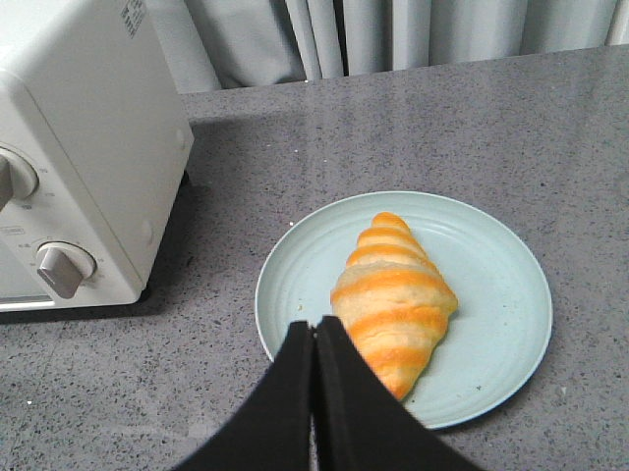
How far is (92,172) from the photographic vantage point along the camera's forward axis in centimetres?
29.7

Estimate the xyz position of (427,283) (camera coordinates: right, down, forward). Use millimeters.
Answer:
(70, 37, 308)

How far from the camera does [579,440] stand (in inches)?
10.92

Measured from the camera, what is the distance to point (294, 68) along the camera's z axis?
64.3cm

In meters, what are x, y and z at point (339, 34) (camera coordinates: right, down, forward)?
(0.027, -0.240, 0.608)

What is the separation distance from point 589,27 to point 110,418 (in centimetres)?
64.5

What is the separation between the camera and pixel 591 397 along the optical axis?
293mm

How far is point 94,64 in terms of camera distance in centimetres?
30.8

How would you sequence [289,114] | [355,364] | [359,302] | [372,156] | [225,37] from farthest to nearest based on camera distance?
[225,37] → [289,114] → [372,156] → [359,302] → [355,364]

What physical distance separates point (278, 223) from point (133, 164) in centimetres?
13.7

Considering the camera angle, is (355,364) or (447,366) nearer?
(355,364)

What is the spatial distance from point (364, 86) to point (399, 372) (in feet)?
1.293

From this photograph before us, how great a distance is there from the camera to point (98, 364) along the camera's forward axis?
35.1 centimetres

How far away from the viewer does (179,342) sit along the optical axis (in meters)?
0.356

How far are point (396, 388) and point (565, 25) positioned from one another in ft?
1.717

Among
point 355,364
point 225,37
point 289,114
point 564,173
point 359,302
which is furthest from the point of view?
point 225,37

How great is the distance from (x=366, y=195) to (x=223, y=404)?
0.649ft

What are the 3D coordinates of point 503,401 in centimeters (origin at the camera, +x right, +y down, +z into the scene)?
(11.4, 10.8, 29.8)

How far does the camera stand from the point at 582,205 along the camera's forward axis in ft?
1.334

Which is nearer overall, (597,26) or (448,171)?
(448,171)

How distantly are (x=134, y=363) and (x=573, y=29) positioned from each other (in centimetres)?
60.8

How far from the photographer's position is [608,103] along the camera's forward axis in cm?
50.4

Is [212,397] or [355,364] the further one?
[212,397]
